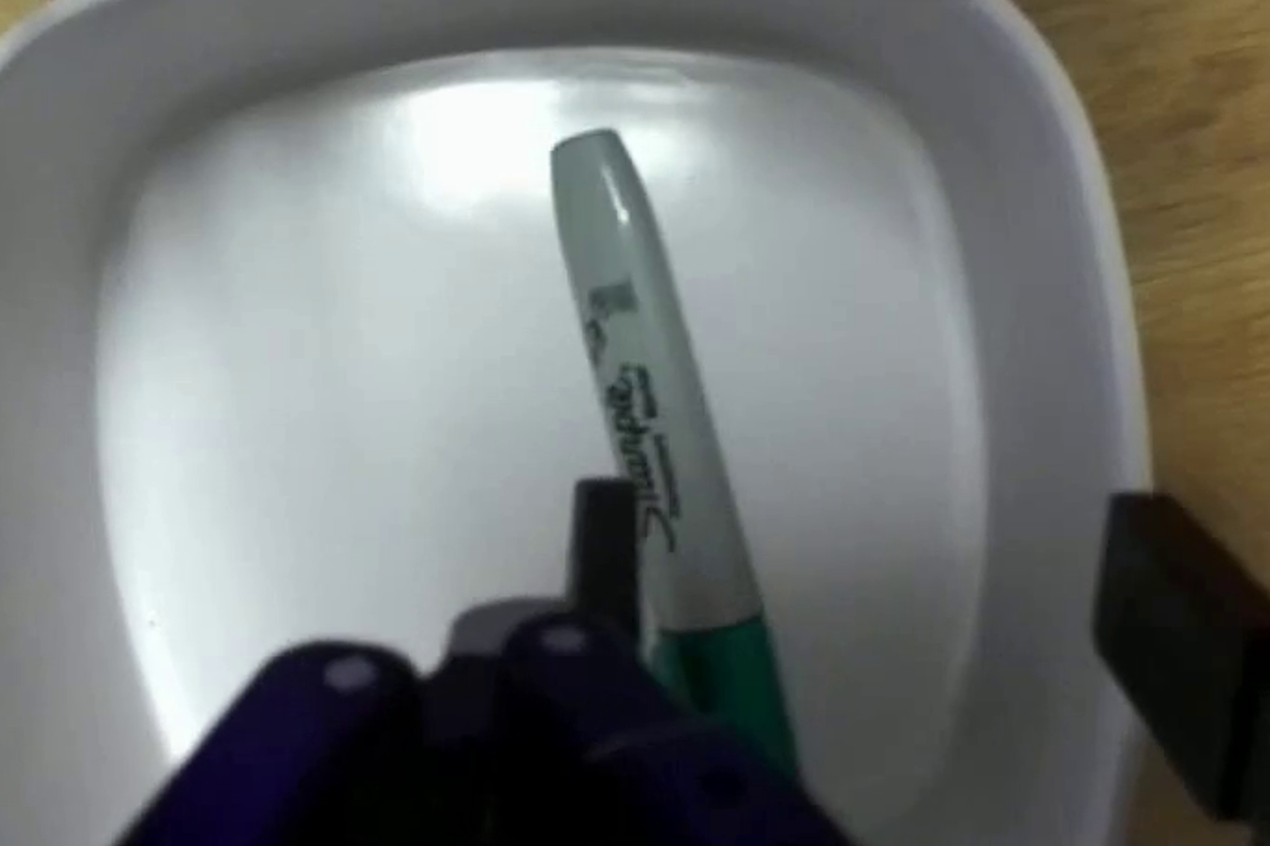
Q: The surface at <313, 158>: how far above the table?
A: Approximately 0.0 centimetres.
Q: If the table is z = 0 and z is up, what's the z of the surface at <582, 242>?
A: Approximately 1.5 centimetres.
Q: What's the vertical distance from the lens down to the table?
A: Approximately 25.6 centimetres.
